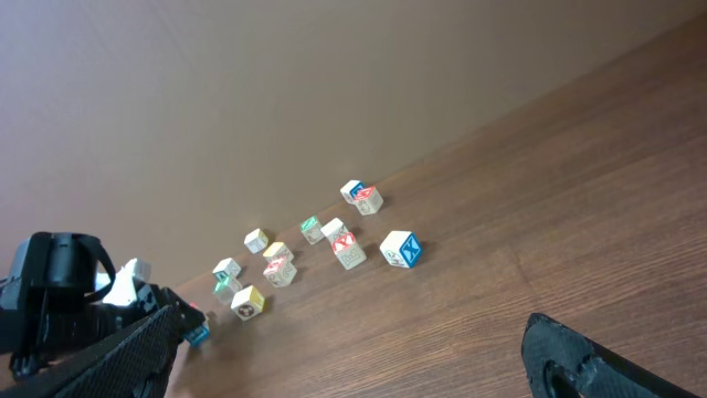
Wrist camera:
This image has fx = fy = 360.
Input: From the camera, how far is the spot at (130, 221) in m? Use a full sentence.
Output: From the viewpoint of this photo, the spot at (130, 221) is 0.679 m away.
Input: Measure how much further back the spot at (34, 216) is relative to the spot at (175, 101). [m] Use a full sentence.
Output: Measured from the camera, the spot at (34, 216) sits behind the spot at (175, 101) by 0.097 m.
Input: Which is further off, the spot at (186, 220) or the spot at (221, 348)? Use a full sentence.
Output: For the spot at (186, 220) versus the spot at (221, 348), the deeper object is the spot at (186, 220).
